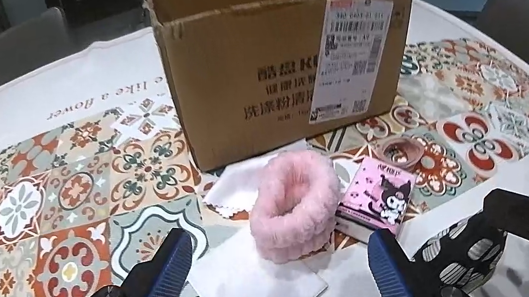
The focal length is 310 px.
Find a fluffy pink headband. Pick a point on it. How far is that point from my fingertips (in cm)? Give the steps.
Where the fingertips would meet: pixel (279, 234), depth ≈ 13.1 cm
Fluffy pink headband: pixel (293, 216), depth ≈ 19.8 cm
Forward = object depth - fingertip depth = 19.8 - 13.1 = 6.7 cm
Right of the fingertips ≈ 0.9 cm
Down from the fingertips ≈ 0.6 cm
Distance = √(forward² + right² + down²) = √(6.7² + 0.9² + 0.6²) = 6.8 cm
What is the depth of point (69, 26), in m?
0.570
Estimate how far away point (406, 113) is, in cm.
35.8
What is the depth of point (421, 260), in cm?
19.6
